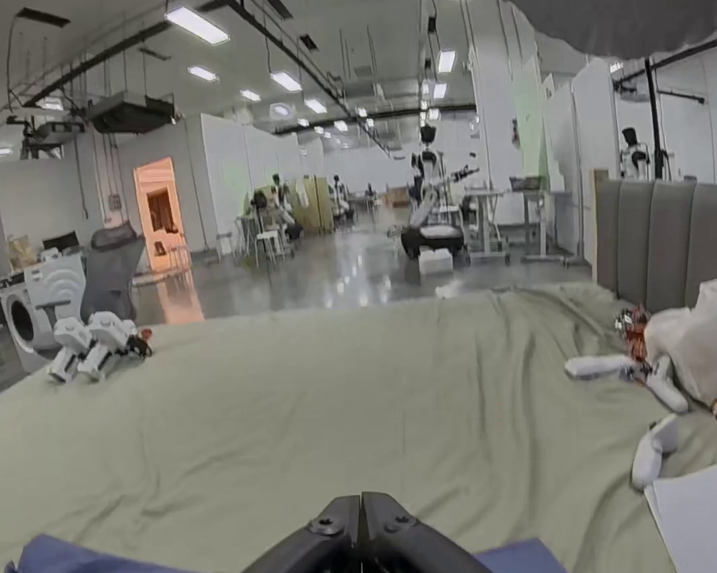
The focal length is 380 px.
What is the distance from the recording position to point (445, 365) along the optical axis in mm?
750

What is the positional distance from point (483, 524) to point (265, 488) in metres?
0.291

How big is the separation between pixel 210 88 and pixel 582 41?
25.880ft

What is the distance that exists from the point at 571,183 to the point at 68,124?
8.427 m

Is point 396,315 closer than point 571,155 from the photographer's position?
Yes

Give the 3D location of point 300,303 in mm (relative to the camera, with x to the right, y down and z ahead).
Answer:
(-523, 146, 3393)

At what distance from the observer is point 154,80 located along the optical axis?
6.363 m

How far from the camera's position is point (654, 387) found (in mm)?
514

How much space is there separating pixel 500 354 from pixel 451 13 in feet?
23.788

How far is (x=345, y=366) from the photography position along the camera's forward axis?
0.807 m

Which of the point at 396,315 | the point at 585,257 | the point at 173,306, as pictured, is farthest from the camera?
the point at 173,306

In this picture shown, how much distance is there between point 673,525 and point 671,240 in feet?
2.187

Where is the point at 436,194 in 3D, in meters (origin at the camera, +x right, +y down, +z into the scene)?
(0.887, -1.070, 4.244)

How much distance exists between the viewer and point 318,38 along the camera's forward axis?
23.410 ft

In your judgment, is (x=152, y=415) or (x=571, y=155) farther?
(x=571, y=155)

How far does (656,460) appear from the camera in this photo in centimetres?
35.3

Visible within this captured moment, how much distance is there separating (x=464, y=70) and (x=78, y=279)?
7214mm

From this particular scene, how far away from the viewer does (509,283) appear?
3.016 m

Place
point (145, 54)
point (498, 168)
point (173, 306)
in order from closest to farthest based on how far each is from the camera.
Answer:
point (173, 306)
point (498, 168)
point (145, 54)

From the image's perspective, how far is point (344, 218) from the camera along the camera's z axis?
769.6 cm

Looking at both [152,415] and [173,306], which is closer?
[152,415]

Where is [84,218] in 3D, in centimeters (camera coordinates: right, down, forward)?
(-564.7, -156.3, 658.1)

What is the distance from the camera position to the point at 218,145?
7.021m
